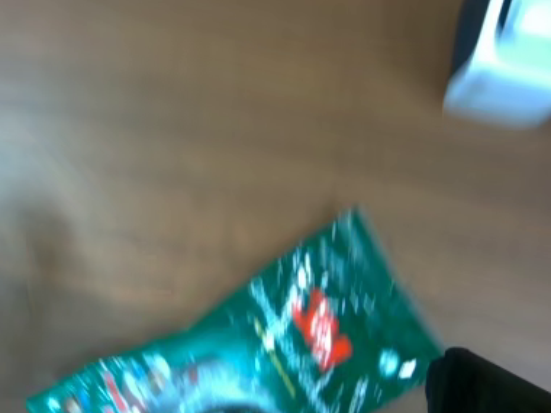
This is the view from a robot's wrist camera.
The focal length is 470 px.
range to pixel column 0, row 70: 378 millimeters.
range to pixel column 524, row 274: 423 millimeters.
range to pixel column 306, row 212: 401 millimeters.
